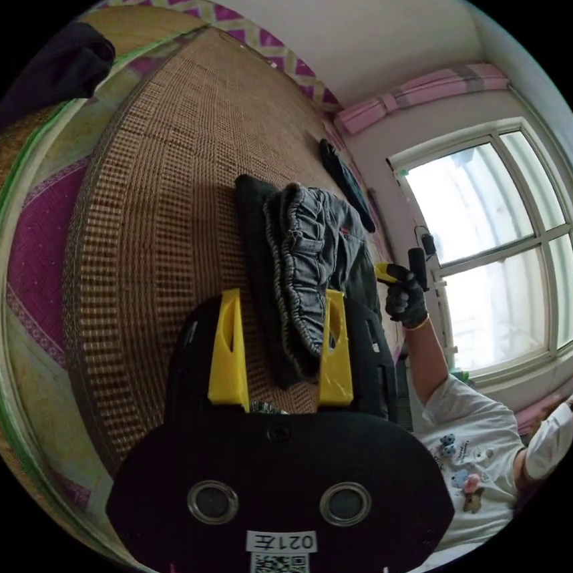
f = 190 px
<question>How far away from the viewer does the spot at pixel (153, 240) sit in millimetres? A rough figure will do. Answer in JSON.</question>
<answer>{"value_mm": 128}</answer>
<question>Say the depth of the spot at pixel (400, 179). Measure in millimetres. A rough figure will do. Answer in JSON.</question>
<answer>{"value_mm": 1305}</answer>
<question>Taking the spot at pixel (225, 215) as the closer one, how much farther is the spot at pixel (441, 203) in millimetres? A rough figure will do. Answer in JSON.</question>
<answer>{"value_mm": 1018}</answer>
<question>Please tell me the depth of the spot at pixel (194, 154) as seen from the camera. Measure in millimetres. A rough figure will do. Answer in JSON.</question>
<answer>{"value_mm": 174}</answer>
